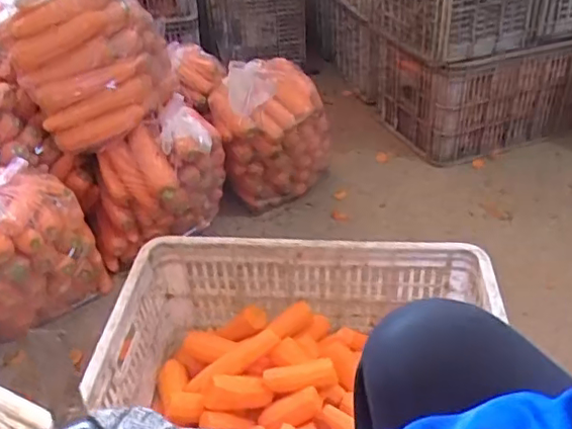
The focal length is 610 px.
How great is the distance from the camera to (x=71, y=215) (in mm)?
1127

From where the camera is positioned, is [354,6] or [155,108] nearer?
[155,108]

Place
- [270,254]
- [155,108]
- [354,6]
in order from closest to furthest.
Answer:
1. [270,254]
2. [155,108]
3. [354,6]

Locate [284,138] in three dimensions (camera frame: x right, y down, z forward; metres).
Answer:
(-0.003, -0.163, 1.304)

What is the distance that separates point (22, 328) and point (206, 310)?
34.1 centimetres

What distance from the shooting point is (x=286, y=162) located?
1.419 metres

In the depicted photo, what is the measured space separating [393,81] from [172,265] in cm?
103.2

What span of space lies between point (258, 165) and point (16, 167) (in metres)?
0.497

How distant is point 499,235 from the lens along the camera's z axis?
1.448m

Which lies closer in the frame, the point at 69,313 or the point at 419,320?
the point at 419,320

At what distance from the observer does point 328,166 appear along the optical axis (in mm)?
1569

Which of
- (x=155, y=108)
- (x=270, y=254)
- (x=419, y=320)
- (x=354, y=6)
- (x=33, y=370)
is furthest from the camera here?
(x=354, y=6)

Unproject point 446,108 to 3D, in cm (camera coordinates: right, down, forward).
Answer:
(42.8, -28.2, 162.8)

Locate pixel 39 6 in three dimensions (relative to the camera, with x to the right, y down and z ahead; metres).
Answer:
(-0.465, -0.393, 1.153)

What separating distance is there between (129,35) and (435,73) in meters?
0.737

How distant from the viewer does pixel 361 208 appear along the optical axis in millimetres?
1484

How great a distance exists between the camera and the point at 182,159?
4.037 feet

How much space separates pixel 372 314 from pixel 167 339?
0.339m

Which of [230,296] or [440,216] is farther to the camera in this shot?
[440,216]

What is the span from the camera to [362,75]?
2.022 metres

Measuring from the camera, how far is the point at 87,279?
1.227m

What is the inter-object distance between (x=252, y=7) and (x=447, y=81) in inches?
34.01

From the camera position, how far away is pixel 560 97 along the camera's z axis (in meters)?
1.687
